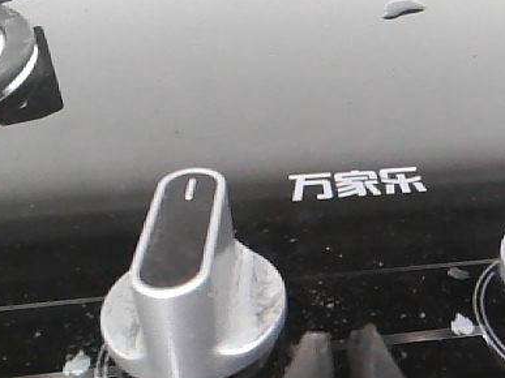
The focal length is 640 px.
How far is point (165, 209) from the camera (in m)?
0.146
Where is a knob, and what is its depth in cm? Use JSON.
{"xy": [192, 314], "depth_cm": 12.9}
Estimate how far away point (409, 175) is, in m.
0.241
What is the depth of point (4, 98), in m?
0.289
